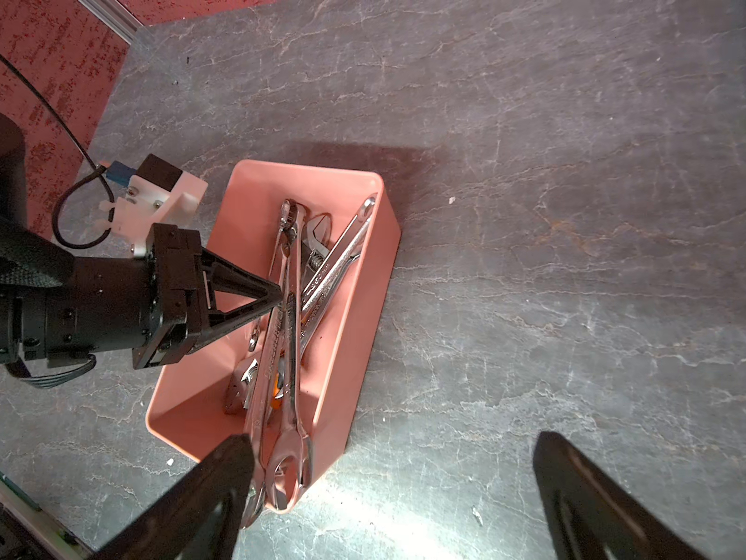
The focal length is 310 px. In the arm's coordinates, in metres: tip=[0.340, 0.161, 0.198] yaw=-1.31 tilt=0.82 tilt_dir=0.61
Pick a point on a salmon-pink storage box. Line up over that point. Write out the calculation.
Salmon-pink storage box: pixel (187, 418)
Going straight down, the gripper lands at: (465, 406)
Offset right in the picture ≈ -0.236 m
Offset up in the picture ≈ -0.014 m
Picture right, in the arm's axes = (cos(yaw), sin(yaw)) = (cos(-1.31), sin(-1.31)) = (0.258, -0.966)
Picture up, in the arm's axes = (-sin(yaw), cos(yaw)) = (0.966, 0.258)
Move = offset right × picture right + offset up × picture up = -0.236 × (0.258, -0.966) + (-0.014) × (0.966, 0.258) = (-0.074, 0.224) m
New position = tip + move = (0.340, 0.161) + (-0.074, 0.224) = (0.266, 0.385) m
Distance to move = √((-0.074)² + 0.224²) = 0.236 m
Lined up before the move (within 0.02 m)? 0.236 ≥ 0.02, so no
